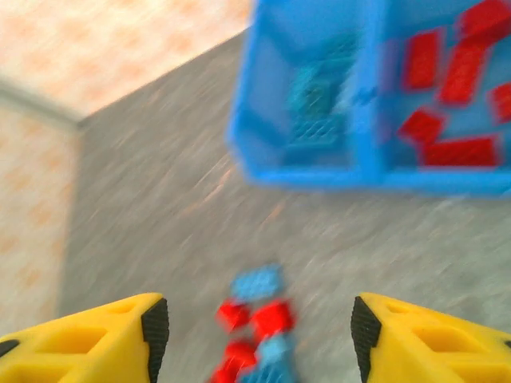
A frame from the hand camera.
Question: If the small blue lego at (258, 283) stays put and the red lego at (423, 49) is nudged so they separate, which way is the red lego at (423, 49) nudged, right or left, as the camera sees it?
Answer: right

Question: After mirroring the image left-to-right, is the red lego at (423, 49) on the left or right side?
Answer: left

